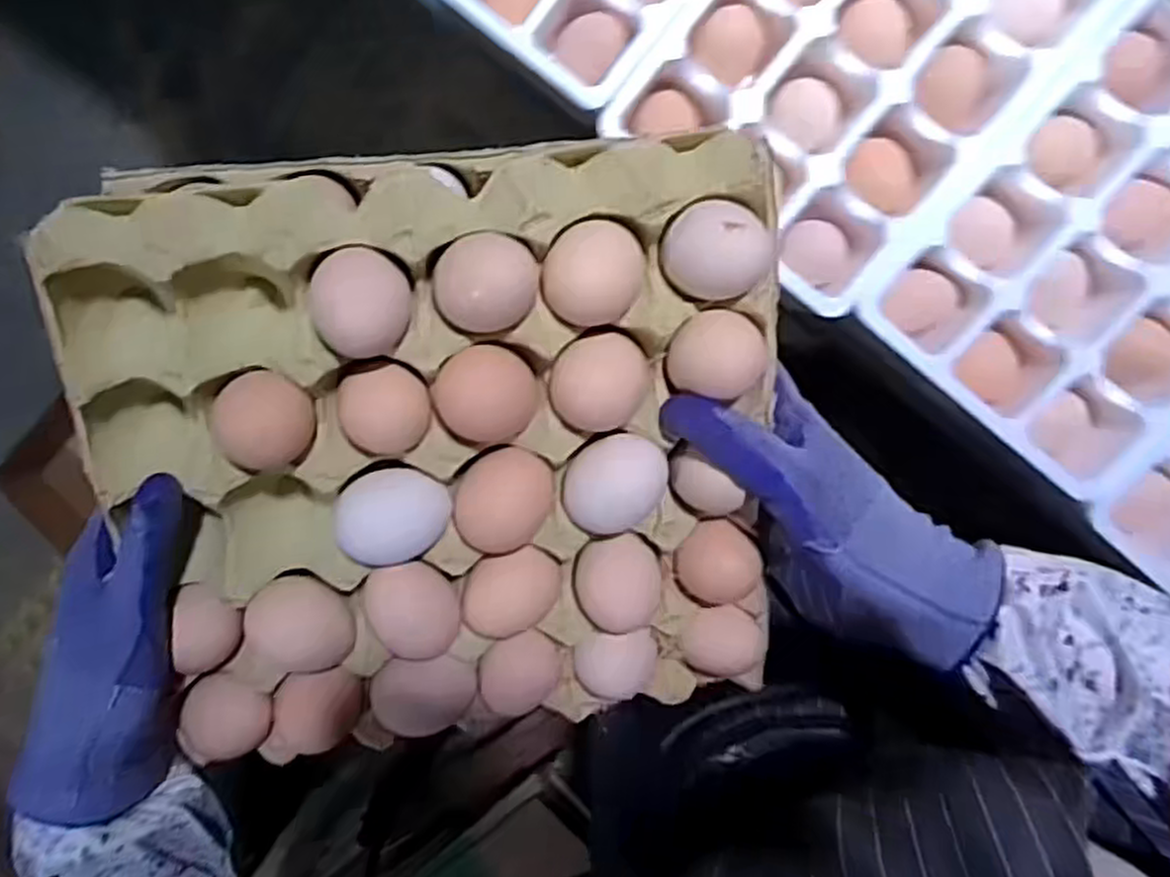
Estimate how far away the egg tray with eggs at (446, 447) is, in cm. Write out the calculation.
Edges: (58, 378), (774, 378)
Physical size ≈ 31.7 cm
Size in pixels = 774 − 58 = 716 px
Focal length ≈ 770 px
Distance from the camera = focal length × physical size ÷ size in pixels = 770 × 31.7 ÷ 716 = 34.1 cm
